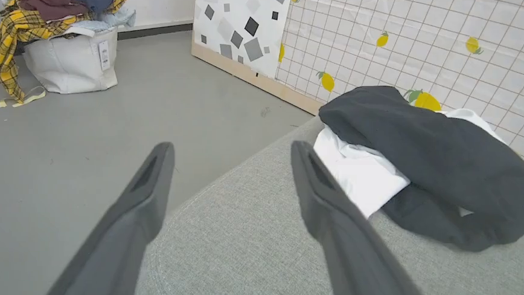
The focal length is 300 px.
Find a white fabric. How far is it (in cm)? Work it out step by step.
Position in the image: (61, 60)
Edge pixels: (31, 71), (115, 58)
Apparent size = √((115 - 31)² + (71 - 58)²) = 85 px
Actual size ≈ 33.6 cm
Depth = focal length · actual size / apparent size = 300 · 33.6 / 85 = 118.6 cm
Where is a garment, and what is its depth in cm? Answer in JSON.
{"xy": [466, 173], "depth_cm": 27.1}
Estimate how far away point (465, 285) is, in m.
0.241
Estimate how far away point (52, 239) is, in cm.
68.9
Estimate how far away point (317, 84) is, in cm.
118.5
